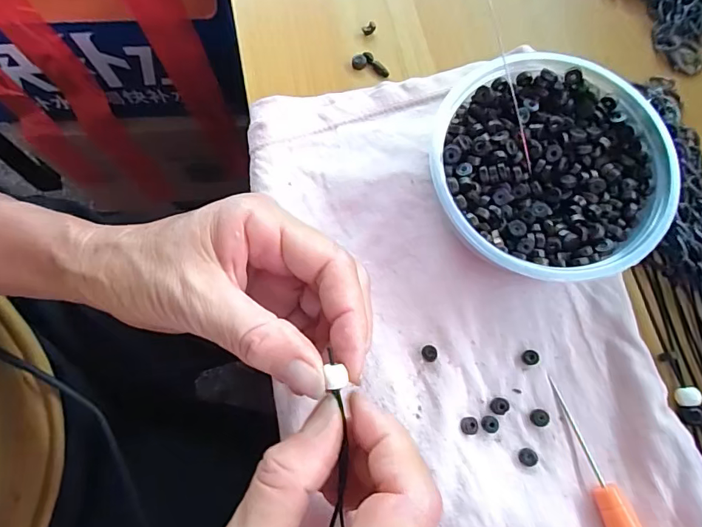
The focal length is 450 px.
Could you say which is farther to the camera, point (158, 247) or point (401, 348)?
point (401, 348)

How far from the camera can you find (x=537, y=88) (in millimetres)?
221

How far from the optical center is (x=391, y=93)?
10.23 inches

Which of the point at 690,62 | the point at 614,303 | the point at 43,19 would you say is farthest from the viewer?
the point at 43,19

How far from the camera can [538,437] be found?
214 mm

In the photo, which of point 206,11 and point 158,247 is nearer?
point 158,247

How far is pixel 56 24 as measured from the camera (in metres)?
0.392

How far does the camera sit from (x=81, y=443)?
0.347 metres

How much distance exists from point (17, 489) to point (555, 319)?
0.332 meters

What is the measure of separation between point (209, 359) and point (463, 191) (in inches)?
11.15

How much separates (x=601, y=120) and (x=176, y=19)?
0.362m

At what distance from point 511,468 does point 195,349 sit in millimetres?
271

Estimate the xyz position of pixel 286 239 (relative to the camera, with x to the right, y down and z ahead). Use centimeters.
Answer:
(-2.5, -0.9, 17.7)

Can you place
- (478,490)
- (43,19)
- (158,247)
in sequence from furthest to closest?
1. (43,19)
2. (478,490)
3. (158,247)

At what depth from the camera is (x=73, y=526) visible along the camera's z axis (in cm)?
33.2

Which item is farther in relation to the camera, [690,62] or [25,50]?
[25,50]

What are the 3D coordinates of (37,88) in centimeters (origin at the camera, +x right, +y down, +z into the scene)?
(-32.7, -18.3, 46.7)

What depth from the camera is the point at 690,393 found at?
216 mm

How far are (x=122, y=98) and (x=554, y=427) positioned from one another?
1.709ft

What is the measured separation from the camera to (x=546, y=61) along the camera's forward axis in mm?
218

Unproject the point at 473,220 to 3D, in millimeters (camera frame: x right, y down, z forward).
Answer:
(55, -19, 200)

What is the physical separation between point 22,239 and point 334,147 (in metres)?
0.158

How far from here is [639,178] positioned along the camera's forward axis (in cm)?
21.1
